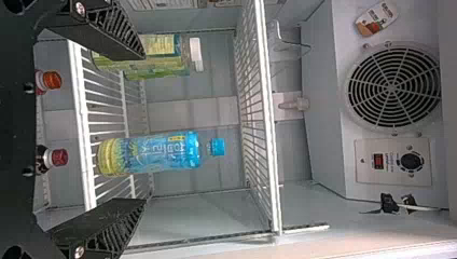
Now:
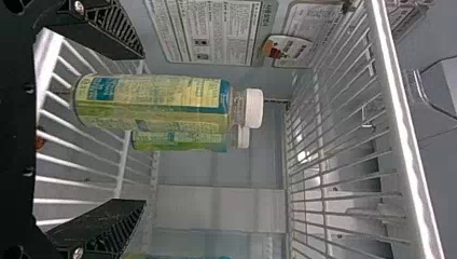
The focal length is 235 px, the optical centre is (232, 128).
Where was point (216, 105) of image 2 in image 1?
[173, 51]
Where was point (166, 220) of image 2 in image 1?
[158, 125]
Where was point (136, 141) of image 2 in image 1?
[127, 75]
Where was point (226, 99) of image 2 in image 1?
[179, 47]
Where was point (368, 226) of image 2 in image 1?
[292, 113]
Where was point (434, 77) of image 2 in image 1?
[328, 6]
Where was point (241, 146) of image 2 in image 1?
[198, 70]
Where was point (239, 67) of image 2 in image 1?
[191, 9]
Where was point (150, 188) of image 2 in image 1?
[142, 106]
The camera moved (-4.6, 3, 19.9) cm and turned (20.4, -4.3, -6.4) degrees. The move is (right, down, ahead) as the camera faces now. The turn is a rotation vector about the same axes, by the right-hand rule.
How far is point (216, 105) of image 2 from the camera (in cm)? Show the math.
In image 1: (173, 51)
Lens distortion: small
Corrected for the turn = (173, 51) rotated by (-20.4, 4.3, 6.4) degrees = (198, 133)
Disparity in y = 133 − 105 = 28 px
Pixels from centre = 133 − 128 = 5 px
Depth = (focal length × move down − pixels from centre × move ahead) / disparity = (235 × 3 − 5 × 19.9) / 28 = (705 − 99.5) / 28 = 605.5 / 28 = 21.6 cm
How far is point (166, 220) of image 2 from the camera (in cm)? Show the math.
In image 1: (158, 125)
Lens distortion: small
Corrected for the turn = (158, 125) rotated by (-20.4, 4.3, 6.4) degrees = (170, 203)
Disparity in y = 203 − 220 = -17 px
Pixels from centre = 203 − 128 = 75 px
Depth = (focal length × move down − pixels from centre × move ahead) / disparity = (235 × 3 − 75 × 19.9) / (-17) = (705 − 1492.5) / (-17) = -787.5 / (-17) = 46.3 cm
